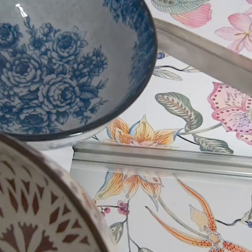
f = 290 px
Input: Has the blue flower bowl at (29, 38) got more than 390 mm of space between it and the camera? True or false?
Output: false
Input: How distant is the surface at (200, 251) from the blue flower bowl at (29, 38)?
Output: 459 mm
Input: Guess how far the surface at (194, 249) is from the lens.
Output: 505 mm
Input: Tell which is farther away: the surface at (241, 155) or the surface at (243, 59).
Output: the surface at (241, 155)
